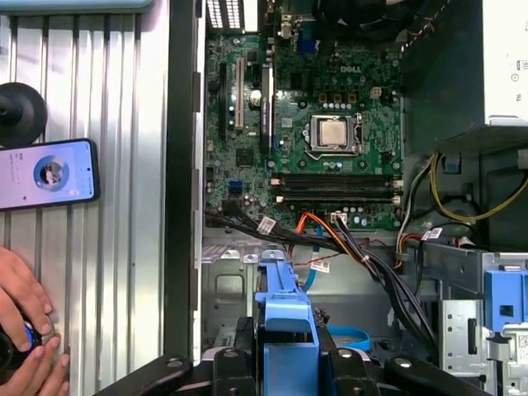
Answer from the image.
Determine whether the phone must move left or right to become horizontally centred in the image.
A) left
B) right
=> B
To get to the phone, must the processor socket move right or left in the picture?
A) left
B) right
=> A
Is the motherboard @ x=303, y=127 on the right-hand or left-hand side of the phone in this picture?
A) right
B) left
=> A
In the robot's view, is the processor socket narrower than 3.8 cm?
A) Yes
B) No
=> B
